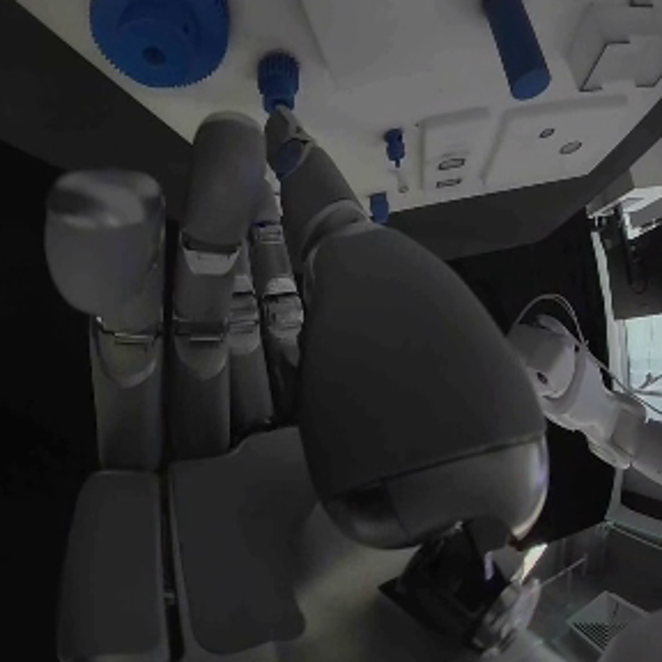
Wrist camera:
> In this picture, how far from the camera is the point at (509, 14)?
(A) 118 mm
(B) 281 mm
(C) 77 mm
(D) 182 mm
C
> In this picture, how far from the camera is the small blue peg at (276, 74)?
(A) 173 mm
(B) 122 mm
B
> In this picture, how far from the camera is the gear at (159, 14)?
(A) 35 mm
(B) 75 mm
B
> In this picture, how far from the camera is the point at (350, 150)?
(A) 347 mm
(B) 86 mm
(C) 218 mm
(D) 137 mm
C
